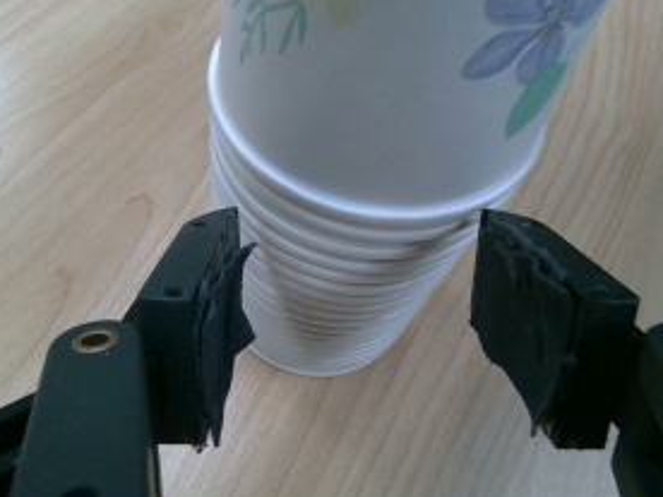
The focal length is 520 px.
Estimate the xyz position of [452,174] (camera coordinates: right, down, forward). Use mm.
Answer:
(19, -12, 82)

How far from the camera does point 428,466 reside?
174 mm

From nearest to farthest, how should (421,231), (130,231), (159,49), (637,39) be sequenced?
(421,231) → (130,231) → (159,49) → (637,39)

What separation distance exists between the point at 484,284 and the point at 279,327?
0.070 meters

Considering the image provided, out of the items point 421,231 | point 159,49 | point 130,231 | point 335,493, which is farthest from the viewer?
point 159,49

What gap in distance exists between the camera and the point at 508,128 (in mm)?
78

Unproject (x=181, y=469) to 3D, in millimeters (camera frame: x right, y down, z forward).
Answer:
(-47, 69, 161)

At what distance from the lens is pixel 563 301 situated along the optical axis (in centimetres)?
7.8

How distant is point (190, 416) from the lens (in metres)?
0.077

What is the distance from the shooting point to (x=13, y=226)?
0.191 meters

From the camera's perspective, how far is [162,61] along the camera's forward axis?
0.245m

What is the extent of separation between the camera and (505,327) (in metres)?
0.095

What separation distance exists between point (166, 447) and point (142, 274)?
0.062 metres

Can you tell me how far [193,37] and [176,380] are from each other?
0.225m

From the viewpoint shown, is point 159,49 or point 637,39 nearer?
point 159,49

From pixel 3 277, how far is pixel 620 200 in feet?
0.859

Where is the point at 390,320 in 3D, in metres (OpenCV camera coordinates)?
(0.016, 0.020, 0.148)

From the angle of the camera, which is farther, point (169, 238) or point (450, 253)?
point (169, 238)

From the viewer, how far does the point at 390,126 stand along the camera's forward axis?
0.241 feet

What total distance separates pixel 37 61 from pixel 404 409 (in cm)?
22.1

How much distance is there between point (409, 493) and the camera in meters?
0.169

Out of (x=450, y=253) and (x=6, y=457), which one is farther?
(x=450, y=253)

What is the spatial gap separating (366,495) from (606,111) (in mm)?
228
